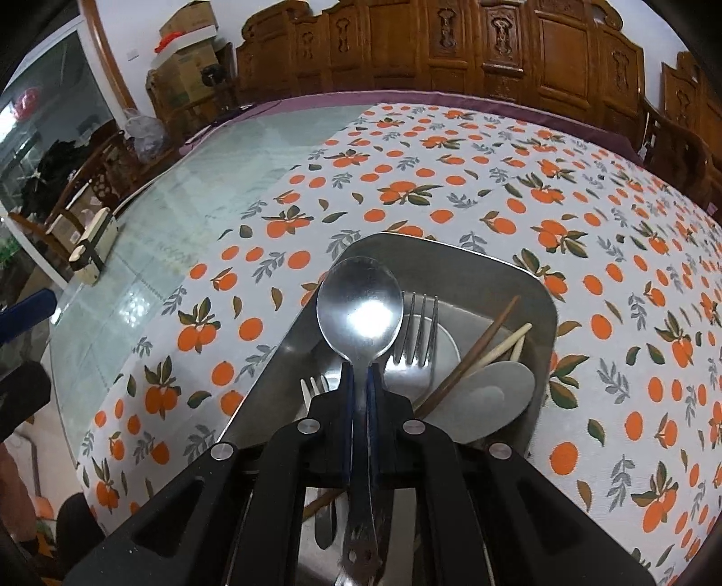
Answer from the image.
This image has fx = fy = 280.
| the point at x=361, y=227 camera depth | 10 in |
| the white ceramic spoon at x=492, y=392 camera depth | 5 in |
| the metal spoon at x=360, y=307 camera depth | 5 in |
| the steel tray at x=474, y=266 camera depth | 6 in |
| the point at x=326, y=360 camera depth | 6 in |
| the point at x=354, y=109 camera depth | 19 in |
